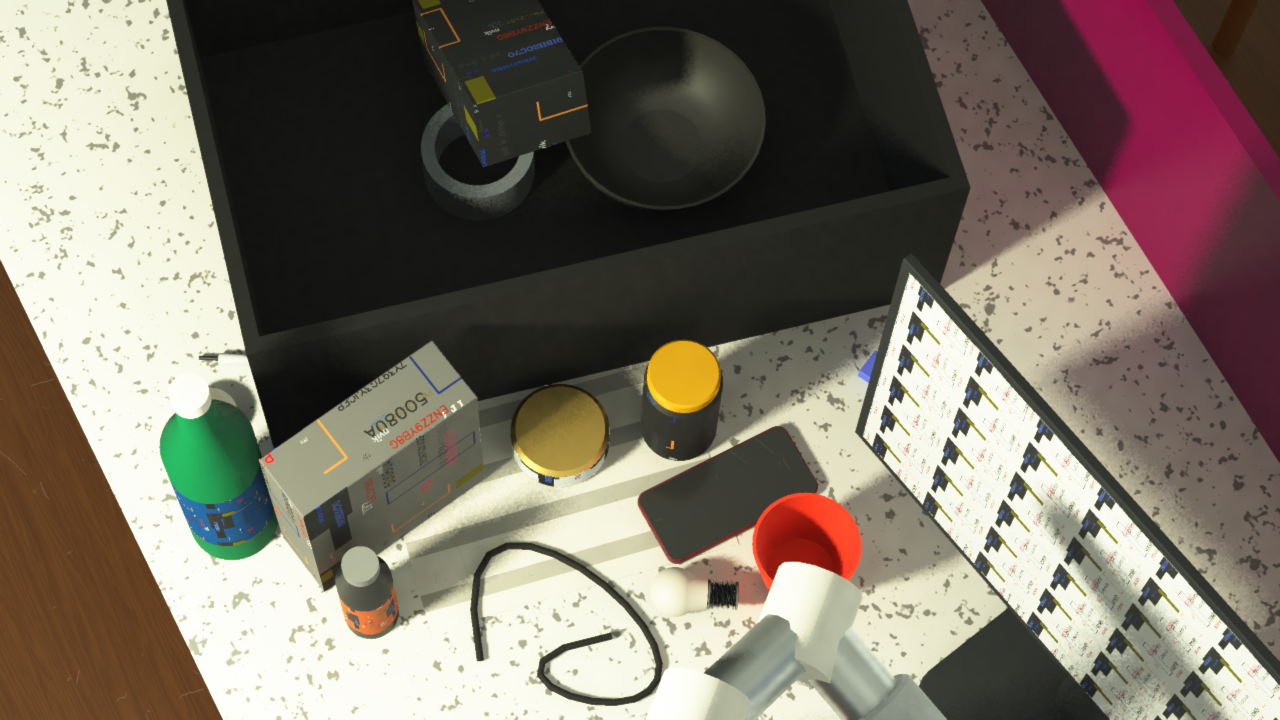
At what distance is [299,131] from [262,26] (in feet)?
0.331

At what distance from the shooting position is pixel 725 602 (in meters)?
2.311

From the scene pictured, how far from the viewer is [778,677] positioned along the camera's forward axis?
1.843 m

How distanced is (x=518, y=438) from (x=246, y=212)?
335 mm

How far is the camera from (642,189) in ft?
8.102

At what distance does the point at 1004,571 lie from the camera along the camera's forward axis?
7.136ft

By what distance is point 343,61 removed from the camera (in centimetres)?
251.7

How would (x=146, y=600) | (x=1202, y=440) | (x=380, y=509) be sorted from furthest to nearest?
(x=146, y=600)
(x=1202, y=440)
(x=380, y=509)

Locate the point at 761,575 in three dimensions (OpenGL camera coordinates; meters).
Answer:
(0.102, -0.181, -2.310)

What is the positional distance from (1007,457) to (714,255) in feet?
1.122

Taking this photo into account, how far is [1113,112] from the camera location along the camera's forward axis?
239.1 cm

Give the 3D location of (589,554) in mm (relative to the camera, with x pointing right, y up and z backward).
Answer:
(-43, -166, -2351)

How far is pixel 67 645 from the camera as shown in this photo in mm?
2934

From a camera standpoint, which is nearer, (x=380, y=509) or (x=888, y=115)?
(x=380, y=509)

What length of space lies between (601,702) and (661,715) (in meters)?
0.500

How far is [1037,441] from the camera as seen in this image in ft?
6.379
